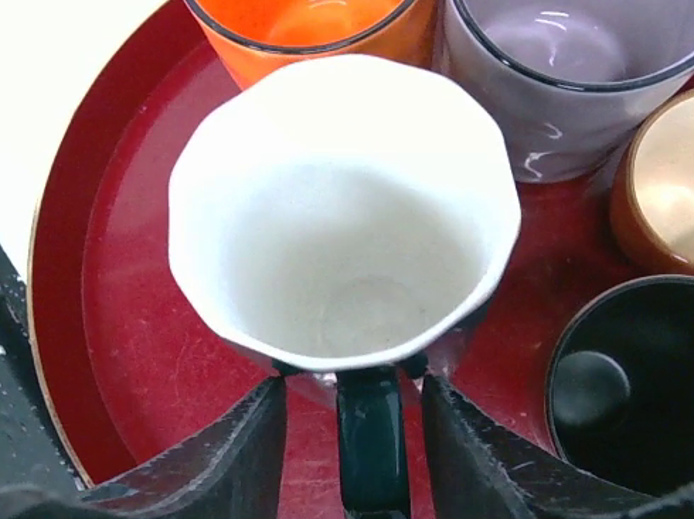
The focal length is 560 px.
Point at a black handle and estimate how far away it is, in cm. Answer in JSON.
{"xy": [368, 400], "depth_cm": 12.9}
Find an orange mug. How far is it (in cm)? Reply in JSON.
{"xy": [261, 26], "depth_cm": 24.8}
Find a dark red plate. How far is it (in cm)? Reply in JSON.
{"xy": [139, 375], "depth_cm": 25.2}
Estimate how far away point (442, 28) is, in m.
0.186
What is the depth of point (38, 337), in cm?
23.7
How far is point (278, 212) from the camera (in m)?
0.144
